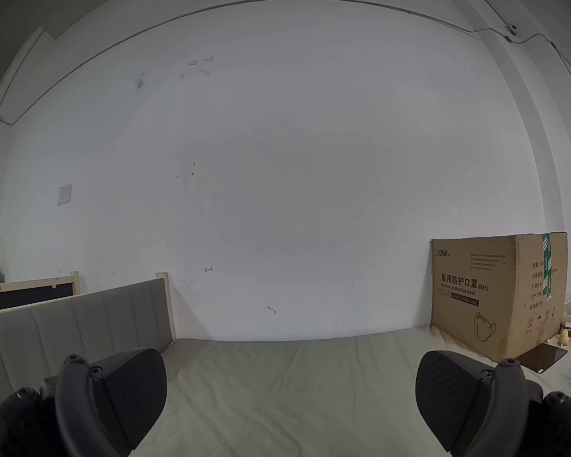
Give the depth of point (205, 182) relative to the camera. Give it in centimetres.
Roughly 120.6 cm.
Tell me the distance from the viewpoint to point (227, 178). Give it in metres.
Roughly 1.201 m.
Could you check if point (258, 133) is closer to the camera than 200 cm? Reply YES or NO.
YES.
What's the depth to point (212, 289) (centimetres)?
Roughly 115.3 cm.
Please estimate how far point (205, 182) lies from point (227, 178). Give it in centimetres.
Roughly 13.4 cm.
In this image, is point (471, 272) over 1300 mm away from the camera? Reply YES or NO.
NO.
